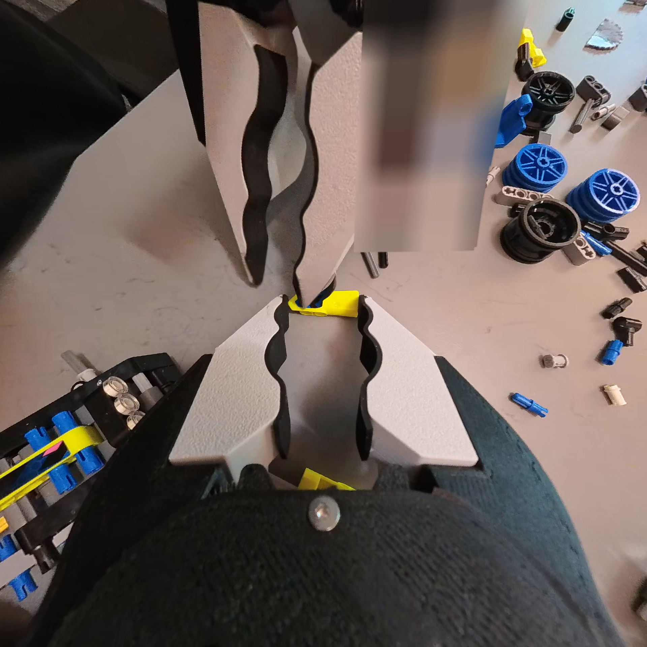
(1) camera to the surface at (252, 388) distance pls
Solution: 3.1 inches
(2) Need depth of the surface at (402, 612) from the camera.
Solution: 1.5 inches
(3) Find the distance between the surface at (11, 132) and the camera.
Solution: 6.1 inches
(4) How far is the surface at (252, 388) away from the surface at (11, 132)?
Solution: 8.6 inches
(5) Can you tell me which is farther away, the surface at (638, 383) or the surface at (61, 488)?
Solution: the surface at (638, 383)
(6) From where this photo was taken, how far away is the surface at (502, 407)?
Solution: 5.6 inches
(7) How far does the camera sit from the surface at (108, 175)?
Solution: 7.0 inches
